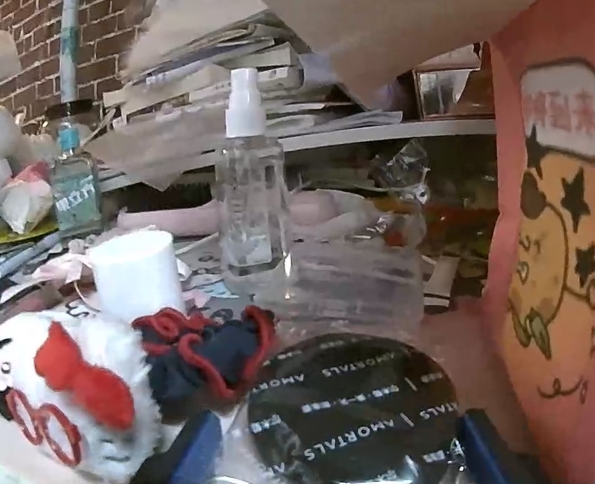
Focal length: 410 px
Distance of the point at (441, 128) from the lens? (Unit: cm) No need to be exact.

Roughly 31 centimetres.

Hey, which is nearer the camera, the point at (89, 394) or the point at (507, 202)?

I'd say the point at (89, 394).

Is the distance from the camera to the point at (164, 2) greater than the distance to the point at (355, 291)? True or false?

True.

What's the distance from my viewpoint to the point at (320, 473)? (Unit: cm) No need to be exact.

I'd say 9 centimetres.

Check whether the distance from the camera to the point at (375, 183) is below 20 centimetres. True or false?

False.

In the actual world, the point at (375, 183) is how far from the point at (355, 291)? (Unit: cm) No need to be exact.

I'd say 22 centimetres.

